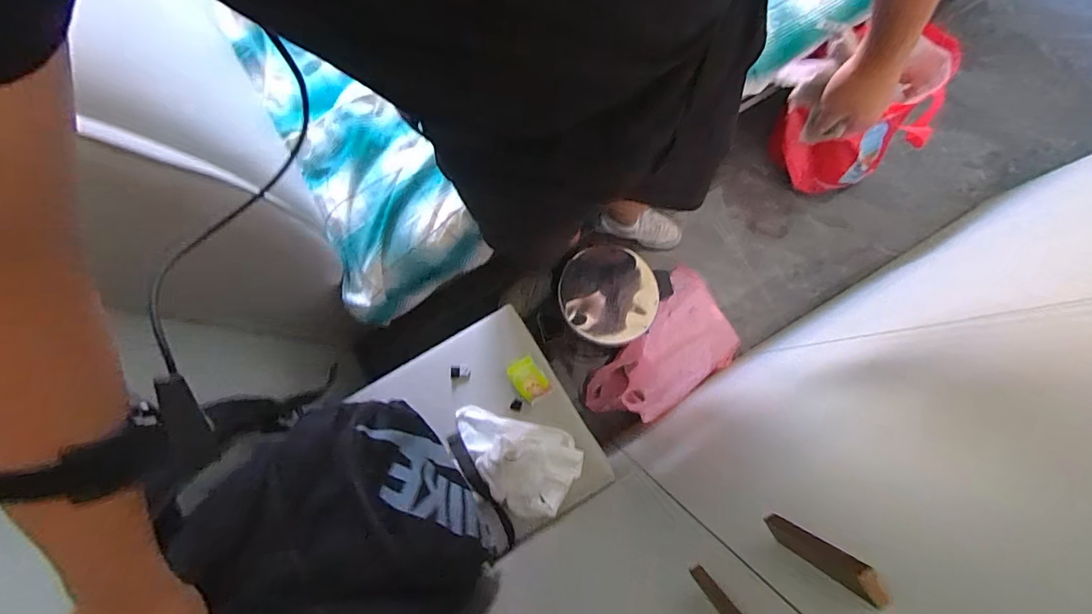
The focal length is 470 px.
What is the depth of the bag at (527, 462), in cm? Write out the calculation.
Edge pixels: (468, 452), (583, 452)
True size ~ 18.6 cm
Size in the image = 583 - 468 = 115 px
Distance = focal length * true size / size in the image = 470 * 18.6 / 115 = 76.0 cm
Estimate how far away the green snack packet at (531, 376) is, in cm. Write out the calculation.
Edge pixels: (515, 359), (540, 397)
True size ~ 7.7 cm
Size in the image = sqrt((540 - 515)**2 + (397 - 359)**2) = 45 px
Distance = focal length * true size / size in the image = 470 * 7.7 / 45 = 80.4 cm
